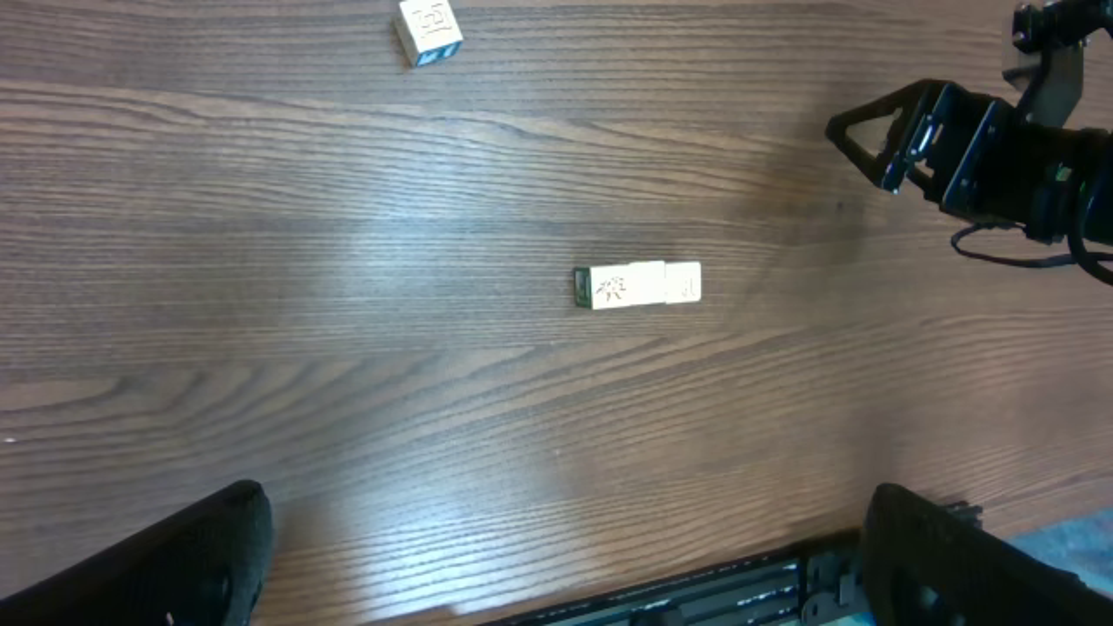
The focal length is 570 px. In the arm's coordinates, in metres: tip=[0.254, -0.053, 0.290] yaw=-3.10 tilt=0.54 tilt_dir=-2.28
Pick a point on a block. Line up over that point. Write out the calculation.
Block: pixel (426, 26)
Where the gripper would land: (386, 332)
Error right in the image ~ 0.021 m
Error up in the image ~ 0.186 m
Image right, in the arm's axes = (cos(yaw), sin(yaw)) = (cos(-3.10), sin(-3.10)) = (-0.999, -0.042)
Image up, in the arm's axes = (-sin(yaw), cos(yaw)) = (0.042, -0.999)
Move = error right * image right + error up * image up = 0.021 * (-0.999, -0.042) + 0.186 * (0.042, -0.999) = (-0.013, -0.187) m
Target = tip + move = (0.254, -0.053) + (-0.013, -0.187) = (0.241, -0.240) m
Distance to move = sqrt((-0.013)**2 + (-0.187)**2) = 0.187 m
Lined up before moving (within 0.02 m)? 0.187 >= 0.02, so no
